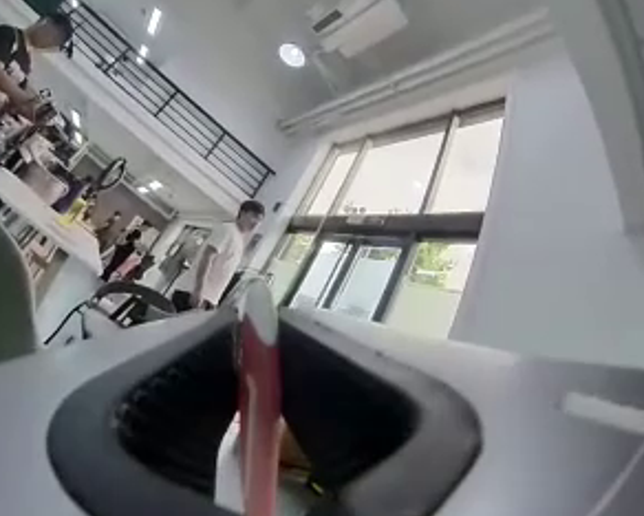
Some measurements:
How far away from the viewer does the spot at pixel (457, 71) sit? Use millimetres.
3882 millimetres
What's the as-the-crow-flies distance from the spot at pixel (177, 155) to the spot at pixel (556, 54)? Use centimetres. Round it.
574 centimetres
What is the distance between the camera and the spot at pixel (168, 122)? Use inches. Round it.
205 inches
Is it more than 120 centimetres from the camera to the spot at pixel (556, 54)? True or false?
True
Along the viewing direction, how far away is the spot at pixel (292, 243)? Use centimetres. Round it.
542 centimetres
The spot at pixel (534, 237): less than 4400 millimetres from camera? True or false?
True
